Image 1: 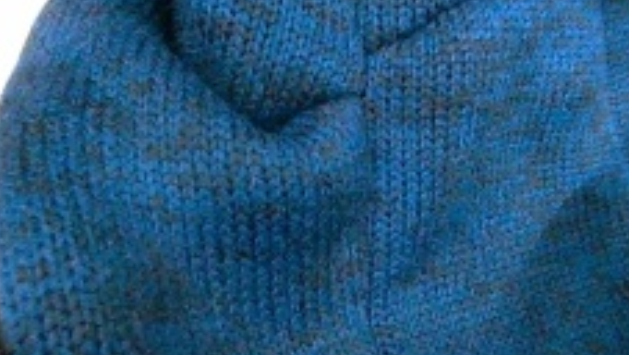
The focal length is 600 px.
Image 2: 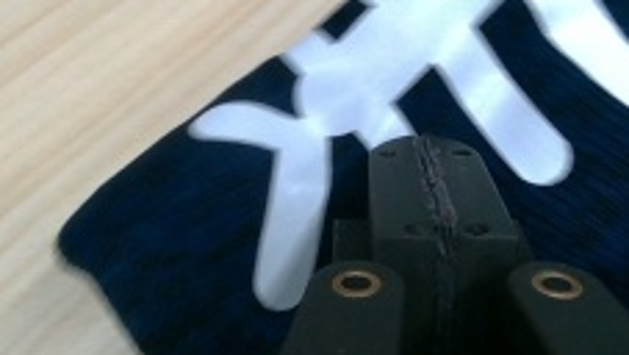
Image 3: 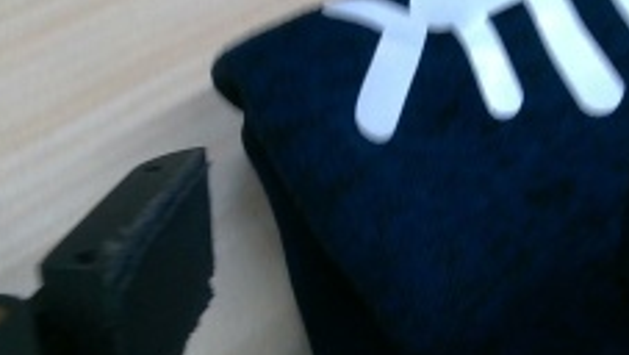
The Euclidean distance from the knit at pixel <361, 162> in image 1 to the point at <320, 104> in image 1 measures 1.1 centimetres.
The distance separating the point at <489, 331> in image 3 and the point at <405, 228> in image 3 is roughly 2.7 centimetres.
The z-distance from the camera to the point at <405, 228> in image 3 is 13.1 centimetres.
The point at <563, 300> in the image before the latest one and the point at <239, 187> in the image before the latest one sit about 5.2 centimetres from each other.
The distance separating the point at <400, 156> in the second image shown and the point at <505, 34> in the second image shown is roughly 2.8 centimetres.
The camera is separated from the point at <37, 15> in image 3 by 17.5 centimetres.
